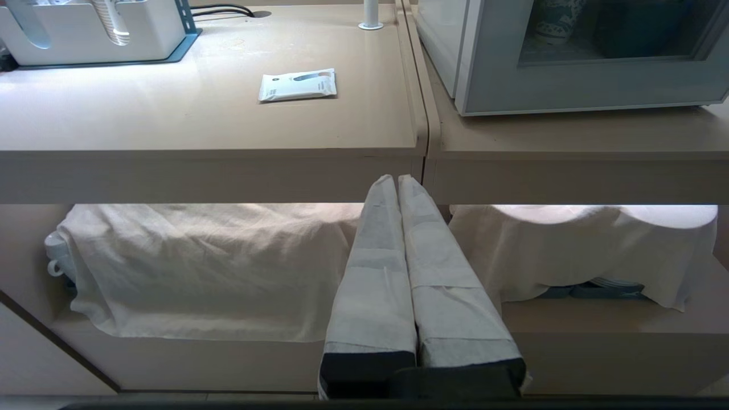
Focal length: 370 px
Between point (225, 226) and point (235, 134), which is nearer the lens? Of point (235, 134) and point (225, 226), nearest the camera position is point (235, 134).
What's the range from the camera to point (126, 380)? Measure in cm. In this image, the depth of point (126, 380) is roughly 106.9 cm.
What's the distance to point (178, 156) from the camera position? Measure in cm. Point (178, 156) has a depth from the camera of 49.9 cm.
